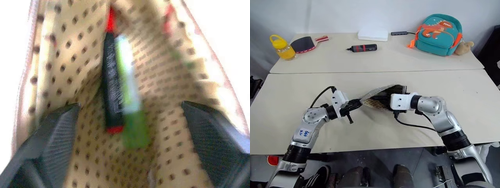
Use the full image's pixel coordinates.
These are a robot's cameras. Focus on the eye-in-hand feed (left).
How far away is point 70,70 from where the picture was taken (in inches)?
3.94

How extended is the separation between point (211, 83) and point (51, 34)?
0.087 m

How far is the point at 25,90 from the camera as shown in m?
0.069

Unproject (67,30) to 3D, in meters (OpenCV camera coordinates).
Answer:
(-0.033, -0.038, 0.090)

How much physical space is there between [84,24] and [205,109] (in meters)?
0.095

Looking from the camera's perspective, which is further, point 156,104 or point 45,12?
point 156,104

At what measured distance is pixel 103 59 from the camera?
13.8 cm

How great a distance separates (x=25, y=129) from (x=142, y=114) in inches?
3.91

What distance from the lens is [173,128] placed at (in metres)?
0.123

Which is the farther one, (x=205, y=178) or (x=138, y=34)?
(x=138, y=34)

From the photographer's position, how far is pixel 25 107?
0.226 ft

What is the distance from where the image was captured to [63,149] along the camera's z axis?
0.071m

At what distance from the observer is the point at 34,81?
7.2cm

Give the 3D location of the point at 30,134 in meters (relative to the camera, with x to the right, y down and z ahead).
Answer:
(-0.042, 0.018, 0.070)

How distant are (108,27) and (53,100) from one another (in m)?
0.088

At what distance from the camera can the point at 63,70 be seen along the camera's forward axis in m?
0.091

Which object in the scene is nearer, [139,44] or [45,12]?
[45,12]
